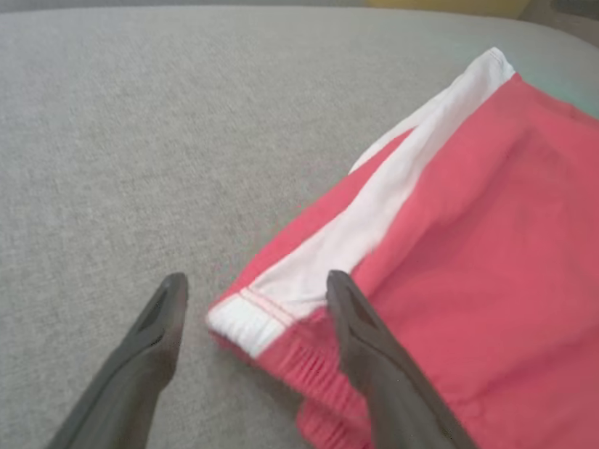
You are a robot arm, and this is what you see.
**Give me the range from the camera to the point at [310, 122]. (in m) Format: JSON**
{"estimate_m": 0.208}

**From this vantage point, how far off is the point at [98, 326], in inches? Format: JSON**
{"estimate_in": 4.4}

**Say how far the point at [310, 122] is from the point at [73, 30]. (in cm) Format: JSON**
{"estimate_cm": 16.9}

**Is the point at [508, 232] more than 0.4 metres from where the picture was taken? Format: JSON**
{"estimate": false}

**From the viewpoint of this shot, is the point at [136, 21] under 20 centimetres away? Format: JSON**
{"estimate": false}

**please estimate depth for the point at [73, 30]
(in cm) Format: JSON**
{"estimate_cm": 21.4}

